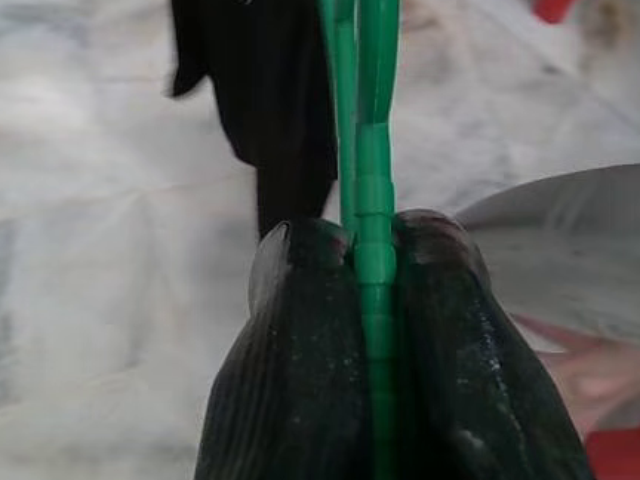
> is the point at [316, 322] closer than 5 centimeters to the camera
no
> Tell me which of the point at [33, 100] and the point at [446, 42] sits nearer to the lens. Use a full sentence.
Weighing the point at [33, 100] against the point at [446, 42] for camera distance, the nearer is the point at [33, 100].
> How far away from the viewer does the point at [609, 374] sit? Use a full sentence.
In this image, the depth of the point at [609, 374] is roughly 64.7 centimeters.
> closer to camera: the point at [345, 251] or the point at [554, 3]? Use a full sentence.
Between the point at [345, 251] and the point at [554, 3], the one that comes first in depth is the point at [345, 251].
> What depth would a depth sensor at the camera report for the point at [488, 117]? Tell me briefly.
The point at [488, 117] is at a depth of 100.2 centimeters.
